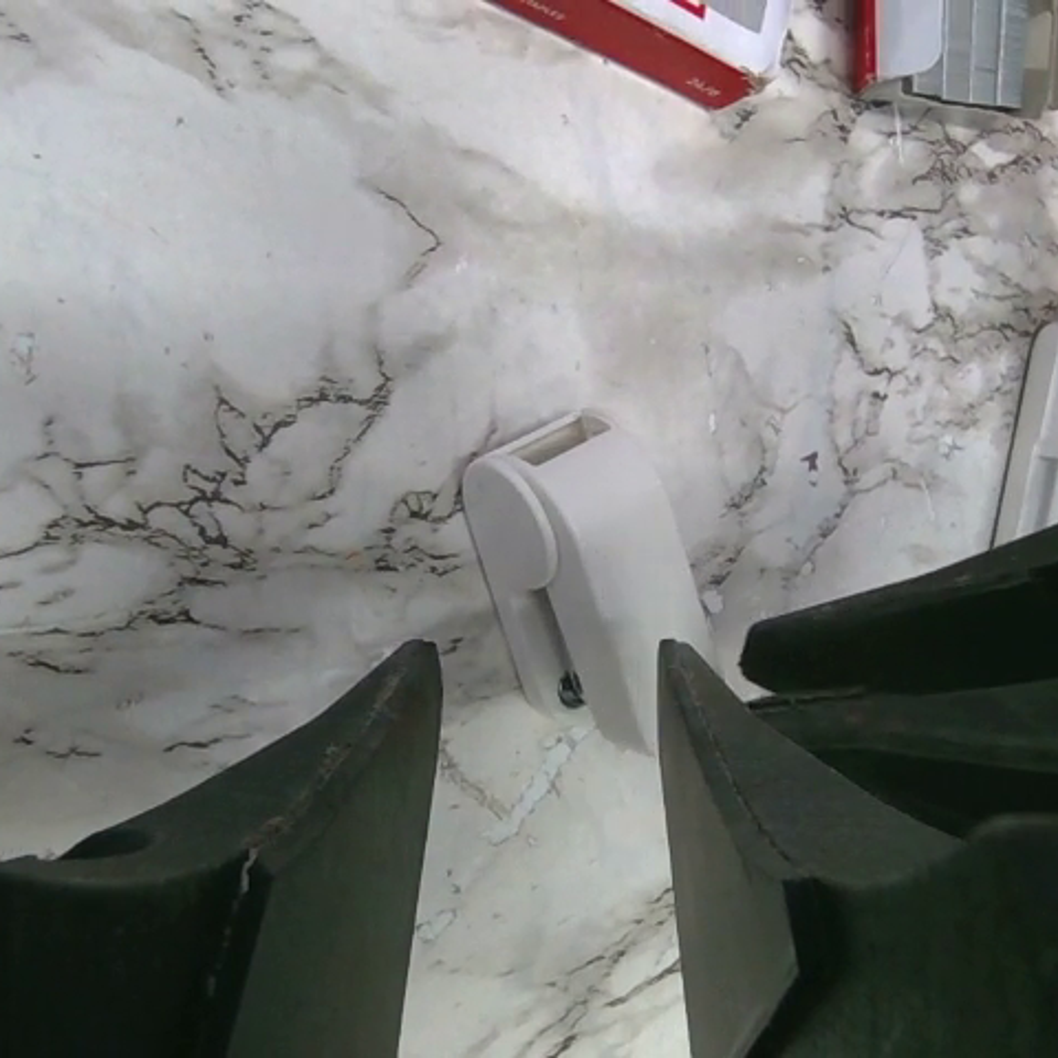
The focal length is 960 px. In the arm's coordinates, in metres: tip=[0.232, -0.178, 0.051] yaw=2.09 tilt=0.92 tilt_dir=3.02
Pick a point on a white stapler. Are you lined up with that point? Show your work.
White stapler: pixel (574, 530)
Going straight down, the gripper lands at: (418, 609)
Offset right in the picture ≈ 0.013 m
Offset up in the picture ≈ 0.018 m
Picture right, in the arm's axes = (cos(yaw), sin(yaw)) = (cos(2.09), sin(2.09)) = (-0.496, 0.868)
Picture up, in the arm's axes = (-sin(yaw), cos(yaw)) = (-0.868, -0.496)
Move = offset right · picture right + offset up · picture up = 0.013 · (-0.496, 0.868) + 0.018 · (-0.868, -0.496) = (-0.022, 0.002) m
Target = tip + move = (0.232, -0.178) + (-0.022, 0.002) = (0.210, -0.176) m
Length of the move = √((-0.022)² + 0.002²) = 0.022 m
Lined up (within 0.02 m)? 0.022 ≥ 0.02, so no
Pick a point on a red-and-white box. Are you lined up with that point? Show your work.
Red-and-white box: pixel (697, 45)
Going straight down, the gripper lands at: (418, 609)
Offset right in the picture ≈ 0.052 m
Offset up in the picture ≈ 0.105 m
Picture right, in the arm's axes = (cos(yaw), sin(yaw)) = (cos(2.09), sin(2.09)) = (-0.496, 0.868)
Picture up, in the arm's axes = (-sin(yaw), cos(yaw)) = (-0.868, -0.496)
Move = offset right · picture right + offset up · picture up = 0.052 · (-0.496, 0.868) + 0.105 · (-0.868, -0.496) = (-0.117, -0.007) m
Target = tip + move = (0.232, -0.178) + (-0.117, -0.007) = (0.115, -0.185) m
Length of the move = √((-0.117)² + (-0.007)²) = 0.117 m
Lined up (within 0.02 m)? 0.117 ≥ 0.02, so no
